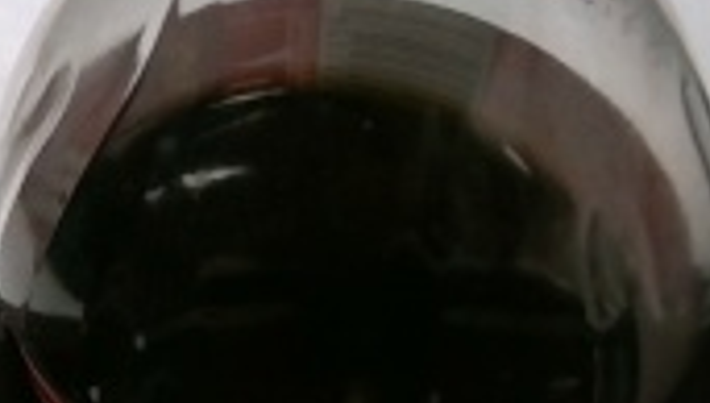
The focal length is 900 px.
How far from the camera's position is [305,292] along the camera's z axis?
0.069 m

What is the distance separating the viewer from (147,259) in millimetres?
71

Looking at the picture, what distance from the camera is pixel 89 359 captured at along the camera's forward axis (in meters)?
0.074

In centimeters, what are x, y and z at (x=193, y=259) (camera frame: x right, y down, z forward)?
(-1.3, 0.5, 7.0)

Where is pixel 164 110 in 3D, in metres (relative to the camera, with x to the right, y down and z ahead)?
(-0.015, -0.007, 0.071)

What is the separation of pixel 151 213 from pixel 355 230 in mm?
16

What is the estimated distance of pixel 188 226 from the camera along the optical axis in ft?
0.230

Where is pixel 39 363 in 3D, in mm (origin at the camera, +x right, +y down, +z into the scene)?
(-29, 15, 79)

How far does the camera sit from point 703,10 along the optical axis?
12.86 inches

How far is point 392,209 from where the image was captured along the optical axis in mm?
70

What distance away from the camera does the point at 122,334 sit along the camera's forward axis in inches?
2.84

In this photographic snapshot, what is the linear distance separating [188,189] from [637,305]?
4.0 cm

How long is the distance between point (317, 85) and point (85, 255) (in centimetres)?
2.4

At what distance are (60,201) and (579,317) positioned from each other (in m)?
0.044

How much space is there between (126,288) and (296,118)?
1.9 centimetres

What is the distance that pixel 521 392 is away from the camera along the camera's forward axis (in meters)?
0.073

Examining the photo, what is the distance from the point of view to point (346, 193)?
6.9 centimetres
